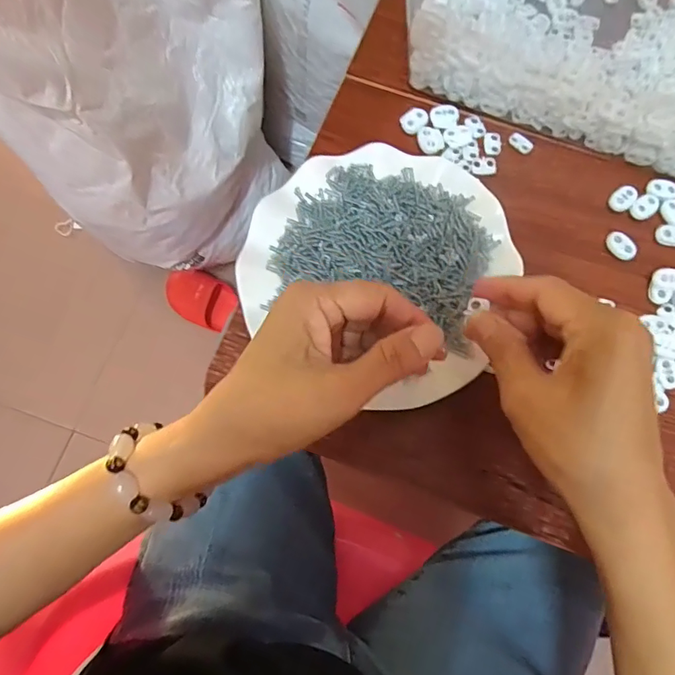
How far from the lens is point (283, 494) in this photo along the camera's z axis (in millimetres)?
437

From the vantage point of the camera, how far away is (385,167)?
340 mm

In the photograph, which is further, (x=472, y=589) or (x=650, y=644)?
(x=472, y=589)

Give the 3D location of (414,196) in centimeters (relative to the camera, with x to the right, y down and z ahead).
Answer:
(5.6, -10.0, 33.0)

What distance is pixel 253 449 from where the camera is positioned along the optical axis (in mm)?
200

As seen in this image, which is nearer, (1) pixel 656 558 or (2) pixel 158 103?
(1) pixel 656 558

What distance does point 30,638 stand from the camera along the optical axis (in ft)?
1.012

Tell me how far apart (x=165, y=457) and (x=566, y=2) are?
459 mm

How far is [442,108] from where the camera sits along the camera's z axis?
0.367 meters

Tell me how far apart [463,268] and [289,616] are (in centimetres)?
32.5

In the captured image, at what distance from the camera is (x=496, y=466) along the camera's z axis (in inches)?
11.79

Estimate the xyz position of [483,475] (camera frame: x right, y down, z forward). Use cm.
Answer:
(10.0, 9.4, 30.3)

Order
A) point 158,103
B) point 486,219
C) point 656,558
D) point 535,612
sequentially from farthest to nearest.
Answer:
point 158,103 > point 535,612 > point 486,219 > point 656,558

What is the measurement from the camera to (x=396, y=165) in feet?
1.117

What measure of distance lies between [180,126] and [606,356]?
615mm

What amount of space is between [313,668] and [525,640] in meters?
0.181

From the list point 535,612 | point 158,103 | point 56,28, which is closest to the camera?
point 535,612

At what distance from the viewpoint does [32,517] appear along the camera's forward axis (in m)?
0.233

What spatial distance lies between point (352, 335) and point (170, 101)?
513 millimetres

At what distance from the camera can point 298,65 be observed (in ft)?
2.415

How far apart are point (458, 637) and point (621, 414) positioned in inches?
11.95

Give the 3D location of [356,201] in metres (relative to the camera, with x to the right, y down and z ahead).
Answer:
(0.014, -0.096, 0.333)

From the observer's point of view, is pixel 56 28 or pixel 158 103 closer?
pixel 56 28
